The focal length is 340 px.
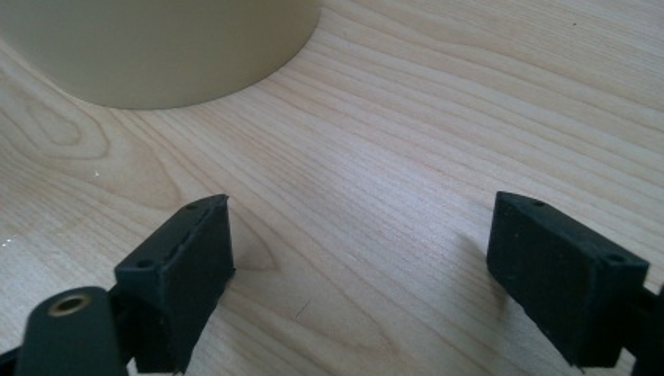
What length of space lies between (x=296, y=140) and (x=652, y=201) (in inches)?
4.81

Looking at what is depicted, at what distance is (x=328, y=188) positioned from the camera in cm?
11.5

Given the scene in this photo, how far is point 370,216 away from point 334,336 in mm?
37

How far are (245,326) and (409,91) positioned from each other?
0.340 ft

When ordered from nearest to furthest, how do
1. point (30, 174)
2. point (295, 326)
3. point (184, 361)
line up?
point (184, 361) → point (295, 326) → point (30, 174)

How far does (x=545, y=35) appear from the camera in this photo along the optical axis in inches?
6.03

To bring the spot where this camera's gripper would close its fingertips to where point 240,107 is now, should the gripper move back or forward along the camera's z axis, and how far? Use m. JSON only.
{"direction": "forward", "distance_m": 0.020}

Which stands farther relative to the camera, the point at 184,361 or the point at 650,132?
the point at 650,132

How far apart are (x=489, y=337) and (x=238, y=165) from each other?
94mm

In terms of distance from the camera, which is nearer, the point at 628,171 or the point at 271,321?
the point at 271,321

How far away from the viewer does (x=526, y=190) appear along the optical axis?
0.376 feet

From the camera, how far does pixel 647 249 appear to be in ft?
0.344

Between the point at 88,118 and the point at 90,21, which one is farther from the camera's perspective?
the point at 88,118

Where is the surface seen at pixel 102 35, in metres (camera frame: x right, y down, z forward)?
(-0.069, -0.046, 0.102)

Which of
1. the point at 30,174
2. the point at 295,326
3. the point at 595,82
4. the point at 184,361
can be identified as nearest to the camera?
the point at 184,361

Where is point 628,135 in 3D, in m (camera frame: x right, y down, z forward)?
(0.111, -0.019, 0.126)

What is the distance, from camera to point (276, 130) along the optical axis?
12.7 centimetres

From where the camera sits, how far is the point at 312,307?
9.6 cm

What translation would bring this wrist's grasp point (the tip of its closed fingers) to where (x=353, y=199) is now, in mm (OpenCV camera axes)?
(-2, -3, 0)

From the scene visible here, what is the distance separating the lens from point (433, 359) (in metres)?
0.089

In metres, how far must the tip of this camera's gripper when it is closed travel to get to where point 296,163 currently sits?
0.027

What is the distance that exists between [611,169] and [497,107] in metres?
0.044

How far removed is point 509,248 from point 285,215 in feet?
0.211

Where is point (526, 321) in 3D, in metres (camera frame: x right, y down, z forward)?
(0.054, 0.037, 0.094)

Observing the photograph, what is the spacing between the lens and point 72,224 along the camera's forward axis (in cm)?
10.8

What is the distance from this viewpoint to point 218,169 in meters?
0.118

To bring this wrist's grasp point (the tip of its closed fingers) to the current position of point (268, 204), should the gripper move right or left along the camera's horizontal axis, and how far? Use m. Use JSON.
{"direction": "left", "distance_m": 0.029}
